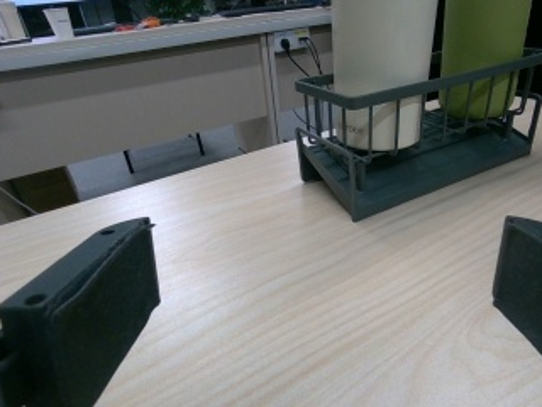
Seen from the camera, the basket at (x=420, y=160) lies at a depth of 346 mm.
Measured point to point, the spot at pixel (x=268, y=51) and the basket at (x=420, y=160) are 1394 mm apart.
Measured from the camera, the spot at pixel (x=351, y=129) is 307 mm away.
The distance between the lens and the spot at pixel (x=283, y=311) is 232 mm.
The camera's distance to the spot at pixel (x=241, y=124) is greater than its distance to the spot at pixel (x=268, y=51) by 552 mm.
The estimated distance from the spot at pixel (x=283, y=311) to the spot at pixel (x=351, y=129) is 162 mm.
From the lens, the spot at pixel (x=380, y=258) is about 263 mm away.
